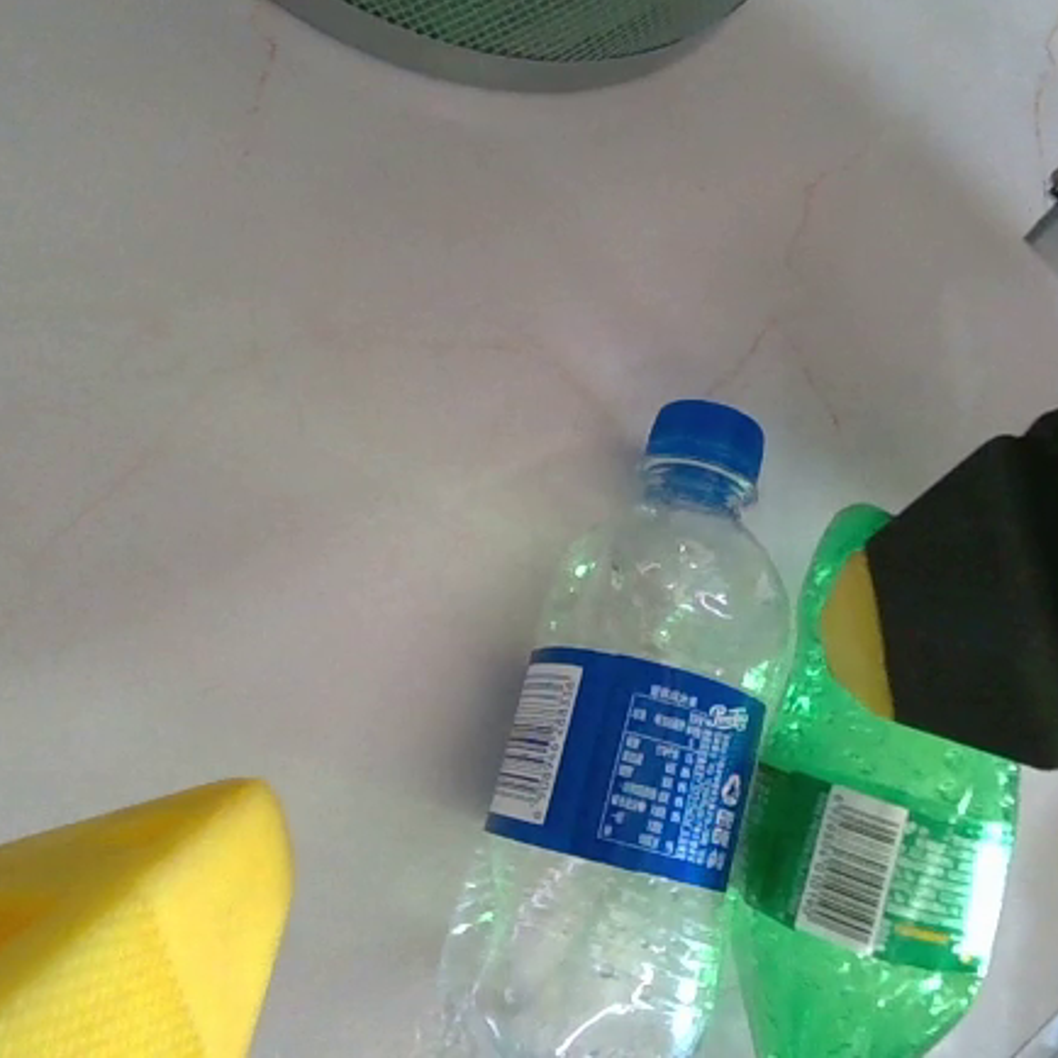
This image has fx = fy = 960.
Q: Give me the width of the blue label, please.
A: ~5.2 cm
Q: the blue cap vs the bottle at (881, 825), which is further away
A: the blue cap
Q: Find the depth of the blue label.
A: ~19.6 cm
